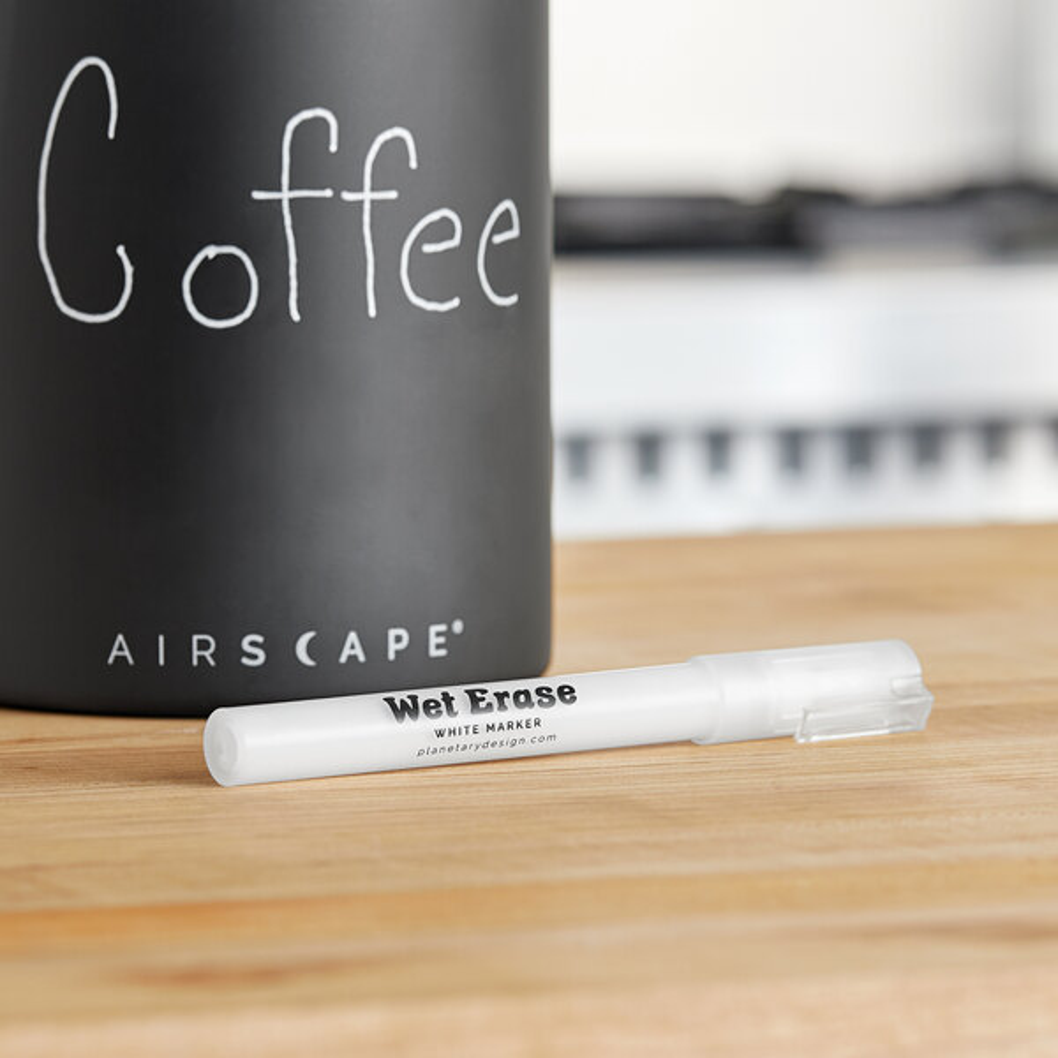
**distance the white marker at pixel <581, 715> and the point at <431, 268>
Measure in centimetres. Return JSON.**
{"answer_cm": 8.1}

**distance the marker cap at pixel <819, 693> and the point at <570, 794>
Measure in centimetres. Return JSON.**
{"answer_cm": 5.7}

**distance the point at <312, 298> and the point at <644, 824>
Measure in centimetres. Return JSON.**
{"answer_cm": 10.7}

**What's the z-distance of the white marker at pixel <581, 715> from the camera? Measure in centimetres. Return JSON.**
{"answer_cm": 39.9}

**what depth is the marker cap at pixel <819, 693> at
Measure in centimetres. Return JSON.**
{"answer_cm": 41.4}

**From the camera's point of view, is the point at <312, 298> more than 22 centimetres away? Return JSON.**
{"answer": true}

